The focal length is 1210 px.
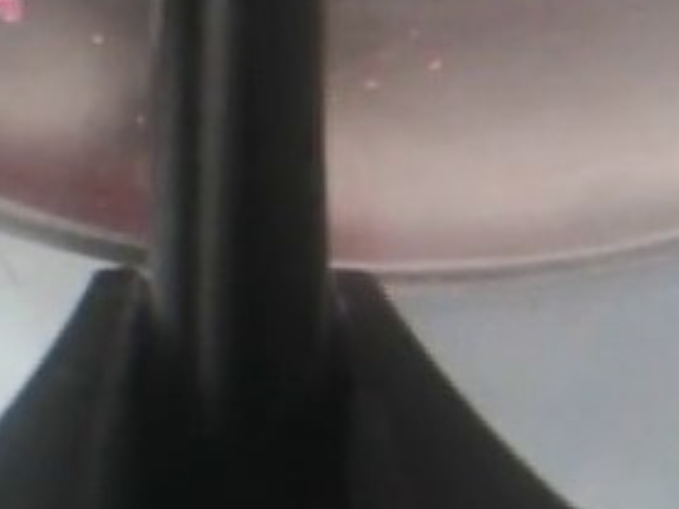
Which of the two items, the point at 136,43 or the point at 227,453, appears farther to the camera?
the point at 136,43

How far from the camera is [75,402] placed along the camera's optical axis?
93 mm

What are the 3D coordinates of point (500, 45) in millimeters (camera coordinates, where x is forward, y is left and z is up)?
(139, -18, 24)

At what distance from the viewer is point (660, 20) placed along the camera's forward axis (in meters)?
0.140

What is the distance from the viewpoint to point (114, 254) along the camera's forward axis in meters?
0.139

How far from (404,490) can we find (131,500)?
0.018 metres

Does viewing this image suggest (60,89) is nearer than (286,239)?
No

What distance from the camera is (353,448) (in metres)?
0.090

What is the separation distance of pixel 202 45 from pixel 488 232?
0.156 ft

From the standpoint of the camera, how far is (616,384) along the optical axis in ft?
0.521

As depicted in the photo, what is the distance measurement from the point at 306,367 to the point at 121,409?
15mm

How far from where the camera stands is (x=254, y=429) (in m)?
0.091

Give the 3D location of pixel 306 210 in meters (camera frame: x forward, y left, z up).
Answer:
(0.109, 0.003, 0.004)

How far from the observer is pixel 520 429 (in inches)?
6.23

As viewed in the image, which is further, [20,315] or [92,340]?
[20,315]

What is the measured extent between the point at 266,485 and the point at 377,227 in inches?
2.35

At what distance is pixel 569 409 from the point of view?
15.9 cm

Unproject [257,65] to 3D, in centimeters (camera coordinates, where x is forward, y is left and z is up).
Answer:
(10.7, 0.7, 1.7)

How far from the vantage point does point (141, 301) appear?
11.1 centimetres

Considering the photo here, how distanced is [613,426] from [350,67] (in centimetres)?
5.8
